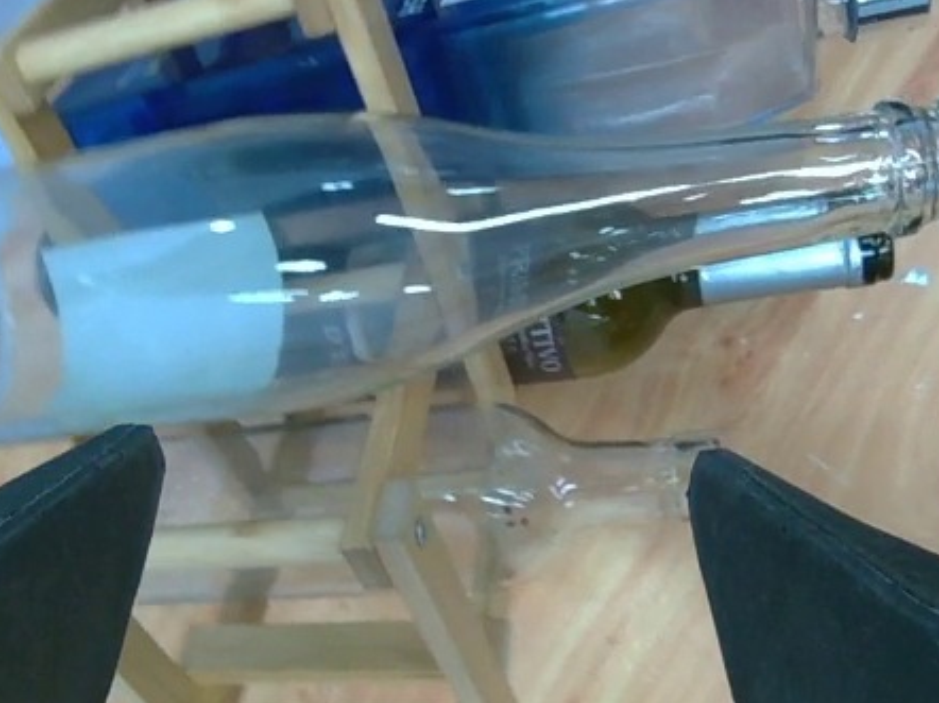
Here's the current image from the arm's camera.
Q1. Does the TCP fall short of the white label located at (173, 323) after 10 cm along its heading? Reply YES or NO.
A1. NO

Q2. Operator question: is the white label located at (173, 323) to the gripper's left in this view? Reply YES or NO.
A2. YES

